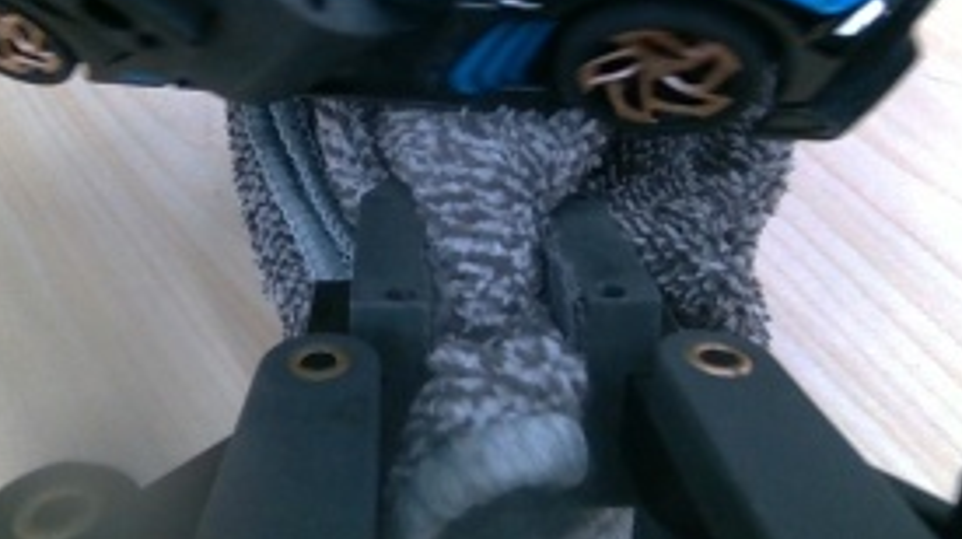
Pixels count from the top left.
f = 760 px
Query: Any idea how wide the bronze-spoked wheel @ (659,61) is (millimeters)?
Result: 22 millimeters.
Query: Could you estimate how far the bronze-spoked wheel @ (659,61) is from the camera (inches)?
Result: 3 inches.
